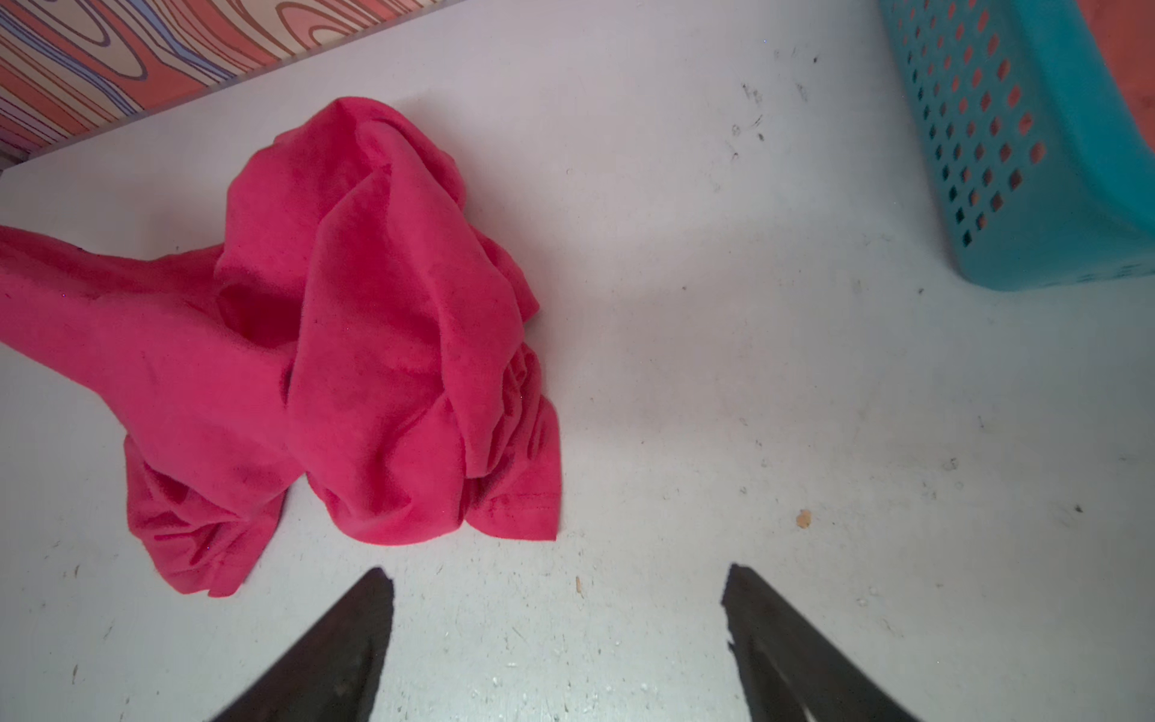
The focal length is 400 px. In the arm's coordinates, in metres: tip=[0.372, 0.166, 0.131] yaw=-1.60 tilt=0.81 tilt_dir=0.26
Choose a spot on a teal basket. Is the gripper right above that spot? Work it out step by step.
Teal basket: pixel (1036, 197)
Spot straight below the gripper: (622, 537)
Gap right in the image ~ 0.150 m
Gap up in the image ~ 0.105 m
Image right, in the arm's axes = (cos(yaw), sin(yaw)) = (cos(-1.60), sin(-1.60)) = (-0.029, -1.000)
Image up, in the arm's axes = (-sin(yaw), cos(yaw)) = (1.000, -0.029)
Move = gap right * image right + gap up * image up = 0.150 * (-0.029, -1.000) + 0.105 * (1.000, -0.029) = (0.101, -0.153) m
Goal = tip + move = (0.372, 0.166) + (0.101, -0.153) = (0.473, 0.013) m
Length of the move = sqrt(0.101**2 + (-0.153)**2) = 0.183 m
Lined up (within 0.02 m)? 0.183 >= 0.02, so no
